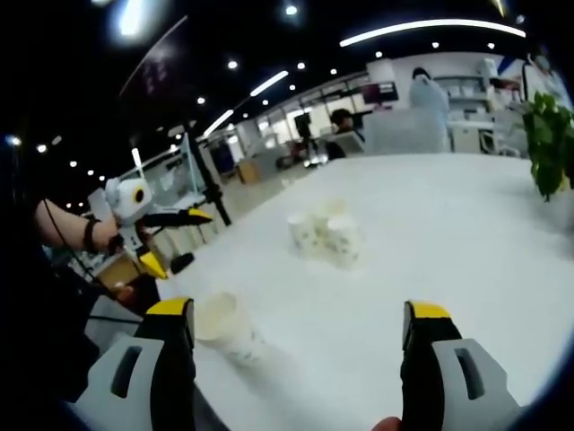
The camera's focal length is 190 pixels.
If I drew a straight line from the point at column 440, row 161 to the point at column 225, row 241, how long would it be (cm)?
~95cm.
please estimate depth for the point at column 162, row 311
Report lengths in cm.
~7cm.
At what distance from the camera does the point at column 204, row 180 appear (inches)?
~30in.
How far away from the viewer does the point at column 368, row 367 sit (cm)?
~16cm.
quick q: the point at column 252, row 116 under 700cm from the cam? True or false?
True.
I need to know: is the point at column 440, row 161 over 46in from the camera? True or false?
False.
